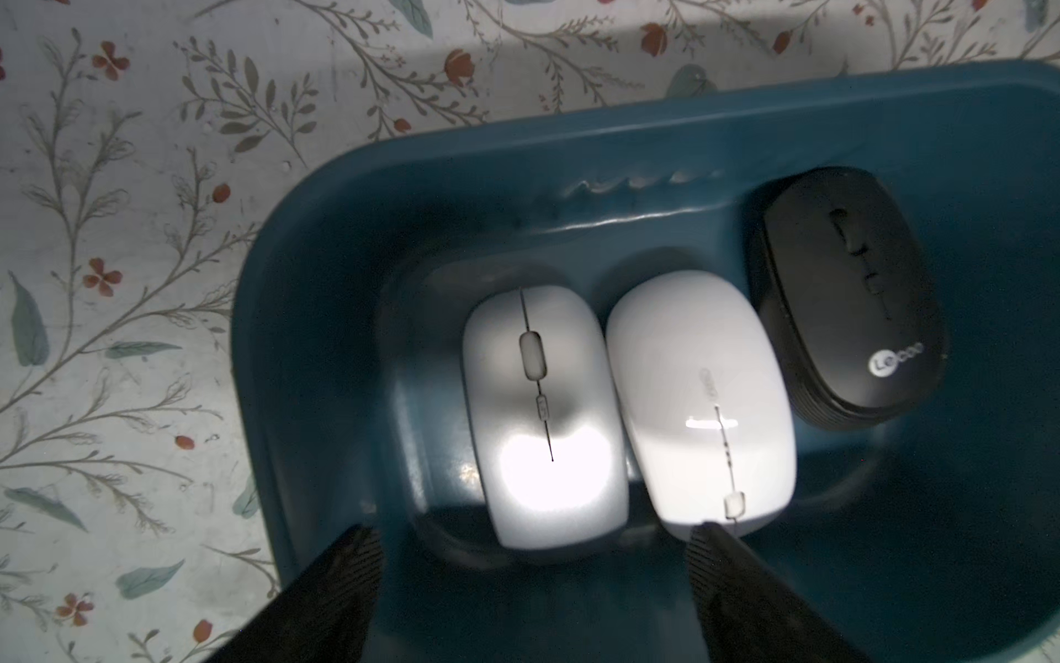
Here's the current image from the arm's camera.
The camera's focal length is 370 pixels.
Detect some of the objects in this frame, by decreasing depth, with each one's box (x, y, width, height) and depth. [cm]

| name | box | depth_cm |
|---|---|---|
| blue plastic bin | [232, 62, 828, 600] | 14.4 |
| white computer mouse | [463, 286, 165, 265] | 13.4 |
| black computer mouse | [750, 167, 198, 263] | 13.3 |
| white computer mouse | [607, 271, 189, 269] | 13.1 |

